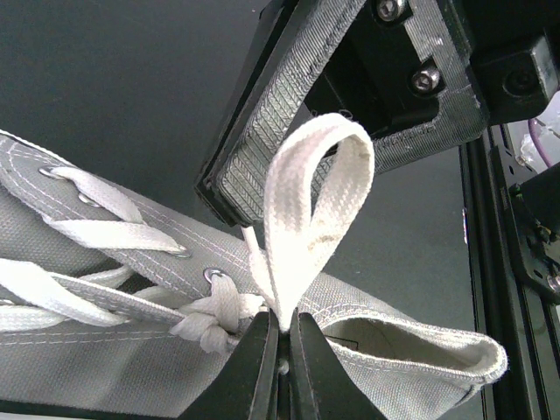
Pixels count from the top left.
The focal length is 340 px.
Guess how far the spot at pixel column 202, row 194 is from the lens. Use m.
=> 0.093 meters.
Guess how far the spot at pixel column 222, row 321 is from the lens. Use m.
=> 0.099 meters.
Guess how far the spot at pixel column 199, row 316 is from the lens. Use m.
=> 0.097 meters.
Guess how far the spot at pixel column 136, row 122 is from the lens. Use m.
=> 0.202 meters.
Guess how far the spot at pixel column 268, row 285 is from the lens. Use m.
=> 0.087 meters.
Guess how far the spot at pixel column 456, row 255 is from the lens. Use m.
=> 0.280 meters.
